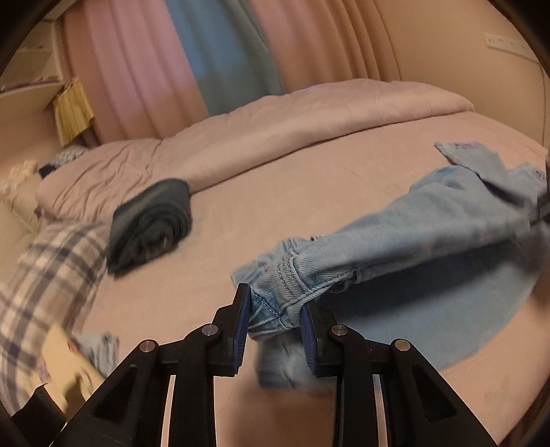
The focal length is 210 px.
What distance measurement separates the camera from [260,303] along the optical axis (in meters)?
0.112

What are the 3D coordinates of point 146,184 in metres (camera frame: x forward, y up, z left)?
(0.564, 0.158, 0.390)

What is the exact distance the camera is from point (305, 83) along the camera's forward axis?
1.081 metres

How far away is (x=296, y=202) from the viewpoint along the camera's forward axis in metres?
0.356

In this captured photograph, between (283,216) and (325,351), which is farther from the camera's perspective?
(283,216)

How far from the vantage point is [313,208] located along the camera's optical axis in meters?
0.327

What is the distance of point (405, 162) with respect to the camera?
354 millimetres

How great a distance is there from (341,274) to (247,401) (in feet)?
0.457

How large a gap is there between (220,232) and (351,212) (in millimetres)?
213

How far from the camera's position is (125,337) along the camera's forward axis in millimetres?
230

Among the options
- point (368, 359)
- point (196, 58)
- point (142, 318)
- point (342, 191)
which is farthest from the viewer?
point (196, 58)

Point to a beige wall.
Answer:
(447, 41)

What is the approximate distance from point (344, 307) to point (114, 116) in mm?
1538

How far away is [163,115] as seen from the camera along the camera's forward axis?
101.8 cm

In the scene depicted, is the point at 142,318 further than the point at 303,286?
Yes

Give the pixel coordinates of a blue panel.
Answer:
[223, 51]

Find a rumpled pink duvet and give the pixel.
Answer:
[309,117]

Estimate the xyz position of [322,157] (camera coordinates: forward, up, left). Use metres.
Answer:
(0.467, 0.181, -0.113)

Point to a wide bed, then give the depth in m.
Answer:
(275,206), 0.365 m

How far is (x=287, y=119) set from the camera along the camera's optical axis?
21.12 inches

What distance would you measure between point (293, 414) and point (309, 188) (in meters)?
0.343
